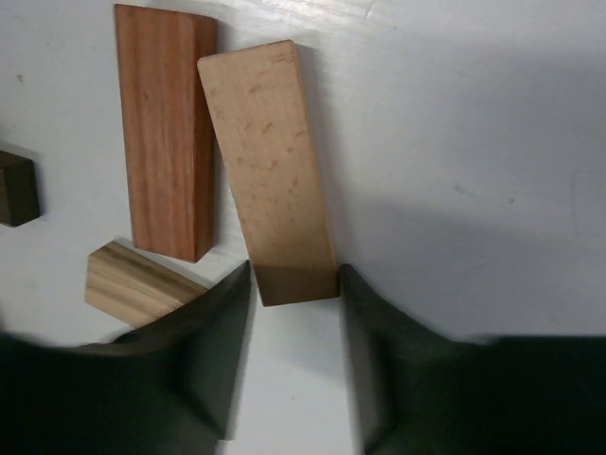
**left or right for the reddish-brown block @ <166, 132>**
Left

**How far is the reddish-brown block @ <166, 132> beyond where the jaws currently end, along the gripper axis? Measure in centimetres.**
2.5 cm

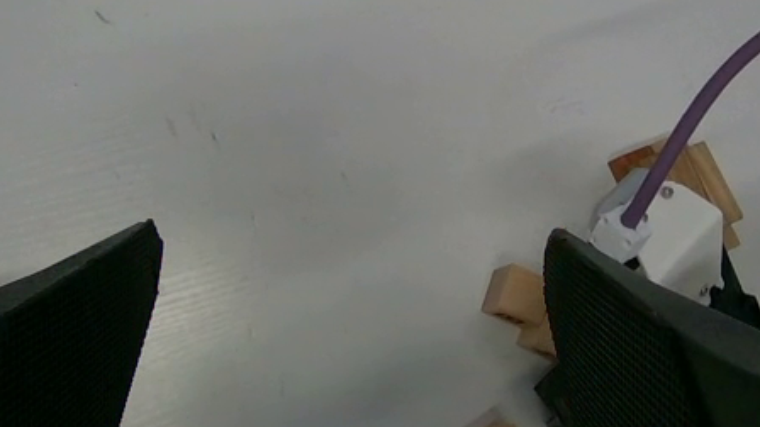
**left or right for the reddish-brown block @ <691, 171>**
Right

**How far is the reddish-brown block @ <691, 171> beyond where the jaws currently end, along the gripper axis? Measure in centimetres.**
20.5 cm

